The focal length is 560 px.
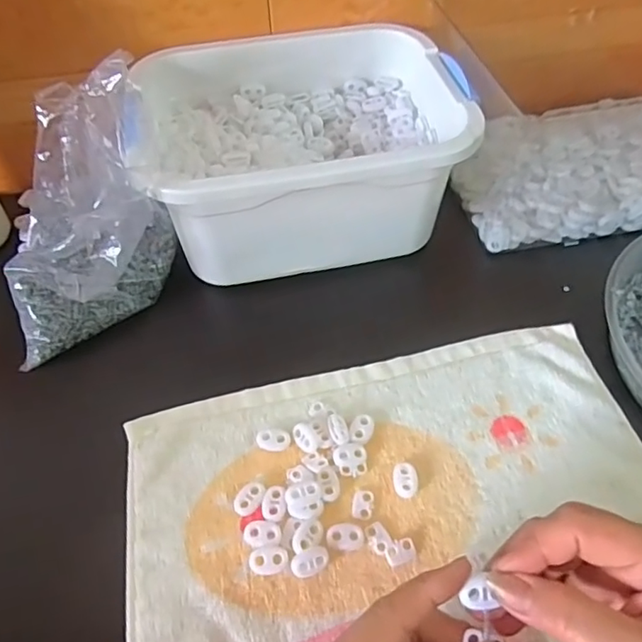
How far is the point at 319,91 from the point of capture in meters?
0.513

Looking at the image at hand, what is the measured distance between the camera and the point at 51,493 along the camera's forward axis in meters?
0.497

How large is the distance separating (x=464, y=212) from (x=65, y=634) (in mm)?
499

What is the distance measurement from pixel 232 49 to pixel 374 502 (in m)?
0.388

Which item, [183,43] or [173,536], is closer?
[173,536]

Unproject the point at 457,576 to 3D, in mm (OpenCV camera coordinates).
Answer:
(60, 112, 245)

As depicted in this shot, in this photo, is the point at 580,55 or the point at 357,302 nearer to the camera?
the point at 357,302

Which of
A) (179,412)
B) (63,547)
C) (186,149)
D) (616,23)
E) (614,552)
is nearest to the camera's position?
(614,552)

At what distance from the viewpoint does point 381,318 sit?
0.539 metres

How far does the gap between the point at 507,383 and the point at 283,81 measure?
0.330 meters

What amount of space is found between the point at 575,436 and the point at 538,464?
35mm

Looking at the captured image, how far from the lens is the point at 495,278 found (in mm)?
494

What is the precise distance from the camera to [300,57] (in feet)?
1.651

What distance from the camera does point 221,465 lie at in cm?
36.7

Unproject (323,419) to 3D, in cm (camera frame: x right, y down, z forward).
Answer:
(0.2, 6.7, 38.1)

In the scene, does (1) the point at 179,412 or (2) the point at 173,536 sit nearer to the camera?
(2) the point at 173,536

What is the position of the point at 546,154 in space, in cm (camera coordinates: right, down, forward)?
(21.7, -16.0, 53.5)

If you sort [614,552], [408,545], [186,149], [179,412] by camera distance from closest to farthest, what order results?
1. [614,552]
2. [408,545]
3. [179,412]
4. [186,149]

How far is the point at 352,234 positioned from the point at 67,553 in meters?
0.375

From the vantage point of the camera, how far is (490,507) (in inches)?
13.59

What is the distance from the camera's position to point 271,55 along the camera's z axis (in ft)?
1.624

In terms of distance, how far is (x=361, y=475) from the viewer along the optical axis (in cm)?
35.8

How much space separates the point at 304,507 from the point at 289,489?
0.014 meters
